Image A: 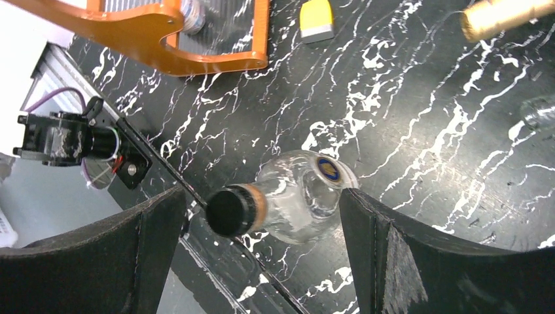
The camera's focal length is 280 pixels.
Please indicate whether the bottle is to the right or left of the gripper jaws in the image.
Right
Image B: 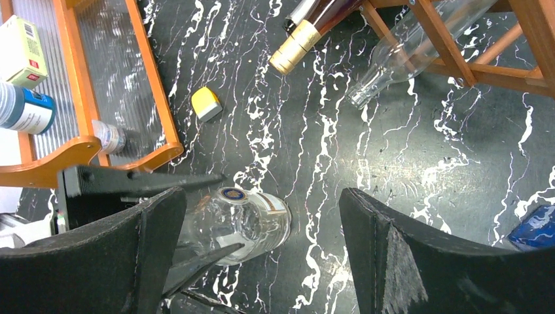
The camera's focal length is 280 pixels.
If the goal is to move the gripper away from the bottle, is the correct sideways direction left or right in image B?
Left
